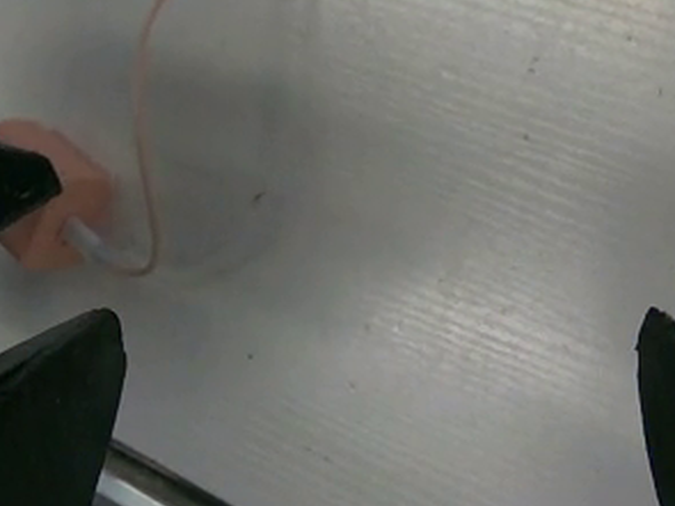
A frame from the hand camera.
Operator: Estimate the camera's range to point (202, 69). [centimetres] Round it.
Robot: About 33 cm
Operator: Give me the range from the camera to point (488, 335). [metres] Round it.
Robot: About 0.28 m
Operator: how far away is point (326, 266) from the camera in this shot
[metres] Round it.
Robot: About 0.31 m
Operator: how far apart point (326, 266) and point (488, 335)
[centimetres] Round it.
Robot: About 6 cm
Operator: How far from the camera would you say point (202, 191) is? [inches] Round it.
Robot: About 13 in
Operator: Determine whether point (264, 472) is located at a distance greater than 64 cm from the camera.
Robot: Nope
